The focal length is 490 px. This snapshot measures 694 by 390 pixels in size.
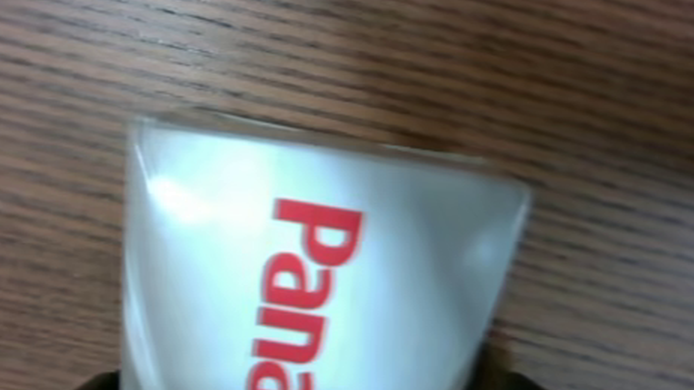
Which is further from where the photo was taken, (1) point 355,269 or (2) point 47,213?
(2) point 47,213

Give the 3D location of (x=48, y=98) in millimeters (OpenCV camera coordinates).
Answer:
(-55, -18, 87)

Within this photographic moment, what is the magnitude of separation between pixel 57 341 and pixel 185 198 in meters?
0.059

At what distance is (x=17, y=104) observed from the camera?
8.7cm

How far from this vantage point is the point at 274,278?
0.228 feet

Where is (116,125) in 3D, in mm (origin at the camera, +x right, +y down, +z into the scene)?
(-43, -13, 88)

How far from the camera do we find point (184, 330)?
0.232 feet

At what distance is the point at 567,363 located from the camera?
9.8 cm

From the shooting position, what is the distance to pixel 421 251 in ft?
0.235

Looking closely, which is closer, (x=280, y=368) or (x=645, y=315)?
(x=280, y=368)

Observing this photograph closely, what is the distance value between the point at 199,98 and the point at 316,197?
0.034m

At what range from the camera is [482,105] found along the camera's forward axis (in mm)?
86

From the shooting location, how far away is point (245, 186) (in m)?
0.067

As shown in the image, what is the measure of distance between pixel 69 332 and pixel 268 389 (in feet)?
0.175

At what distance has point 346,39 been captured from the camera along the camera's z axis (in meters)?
0.084

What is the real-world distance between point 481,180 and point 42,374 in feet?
0.327

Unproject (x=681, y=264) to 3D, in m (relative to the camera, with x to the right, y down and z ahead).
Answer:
(0.062, 0.013, 0.093)

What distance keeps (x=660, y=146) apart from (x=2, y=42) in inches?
4.63

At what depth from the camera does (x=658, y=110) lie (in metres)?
0.086

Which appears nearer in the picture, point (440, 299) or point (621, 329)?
point (440, 299)
